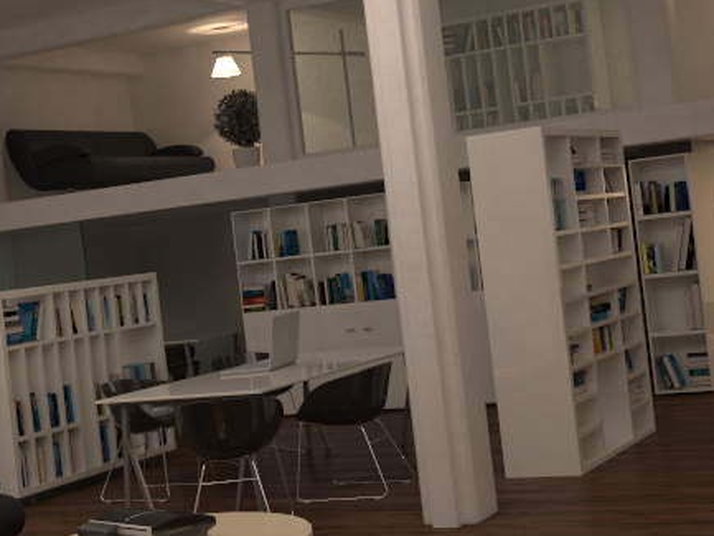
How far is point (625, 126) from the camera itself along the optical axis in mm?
14797

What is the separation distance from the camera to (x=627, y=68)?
15831mm

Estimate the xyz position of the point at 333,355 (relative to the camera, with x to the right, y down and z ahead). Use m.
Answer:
(-0.21, 0.82, 13.75)

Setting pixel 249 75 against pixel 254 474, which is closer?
pixel 254 474

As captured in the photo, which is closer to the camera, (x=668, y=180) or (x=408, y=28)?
(x=408, y=28)

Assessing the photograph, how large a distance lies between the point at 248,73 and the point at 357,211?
6141mm

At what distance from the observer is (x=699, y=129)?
14.4 metres

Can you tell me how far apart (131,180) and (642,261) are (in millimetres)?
8552

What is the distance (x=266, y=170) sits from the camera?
16790 millimetres

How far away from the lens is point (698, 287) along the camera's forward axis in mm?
15030

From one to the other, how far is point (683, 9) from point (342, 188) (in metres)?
5.50

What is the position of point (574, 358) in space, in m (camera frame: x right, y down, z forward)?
(1.77, 0.73, 11.88)

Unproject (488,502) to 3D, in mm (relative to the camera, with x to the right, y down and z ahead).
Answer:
(907, 1605, 10083)

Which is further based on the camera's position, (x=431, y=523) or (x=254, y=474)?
(x=254, y=474)

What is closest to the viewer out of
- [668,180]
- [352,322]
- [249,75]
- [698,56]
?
[668,180]

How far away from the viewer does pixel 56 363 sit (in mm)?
13416

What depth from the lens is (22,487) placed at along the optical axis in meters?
12.8

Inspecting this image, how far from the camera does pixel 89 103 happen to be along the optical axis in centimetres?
2259

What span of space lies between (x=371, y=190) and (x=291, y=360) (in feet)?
14.3

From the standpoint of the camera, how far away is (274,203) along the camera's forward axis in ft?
58.4

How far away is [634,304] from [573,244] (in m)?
1.49

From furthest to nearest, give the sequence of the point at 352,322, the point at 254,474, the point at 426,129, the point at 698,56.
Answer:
1. the point at 698,56
2. the point at 352,322
3. the point at 254,474
4. the point at 426,129

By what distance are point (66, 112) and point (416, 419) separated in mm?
13390
